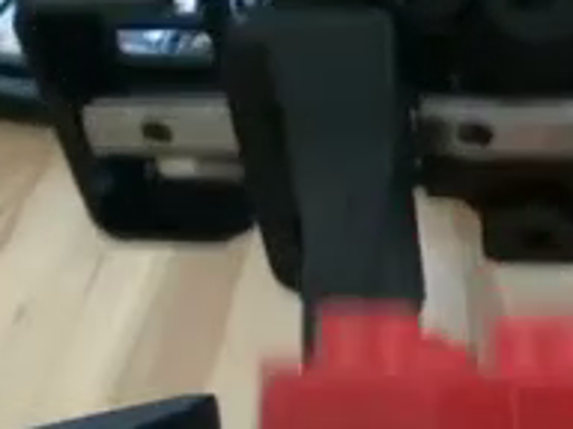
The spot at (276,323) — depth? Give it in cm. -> 44.3 centimetres
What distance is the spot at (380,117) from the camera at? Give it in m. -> 0.149 metres
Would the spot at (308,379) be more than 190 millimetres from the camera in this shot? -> nope
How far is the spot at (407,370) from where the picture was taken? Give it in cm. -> 8.3 centimetres
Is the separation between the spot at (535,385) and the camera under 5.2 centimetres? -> nope
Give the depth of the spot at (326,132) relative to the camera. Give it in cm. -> 15.1 centimetres
